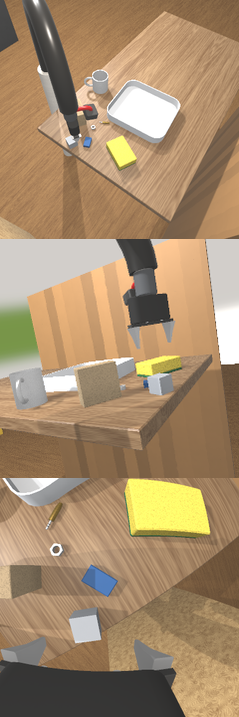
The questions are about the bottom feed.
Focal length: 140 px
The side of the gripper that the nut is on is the left.
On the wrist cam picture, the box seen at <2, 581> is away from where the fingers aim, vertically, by 0.050 m up.
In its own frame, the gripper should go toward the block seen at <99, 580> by 0.007 m right and 0.042 m up.
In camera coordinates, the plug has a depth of 0.161 m.
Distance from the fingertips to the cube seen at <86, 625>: 0.060 m.
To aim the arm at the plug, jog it 0.055 m left and 0.135 m up.
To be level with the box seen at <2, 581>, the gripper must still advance 0.017 m.
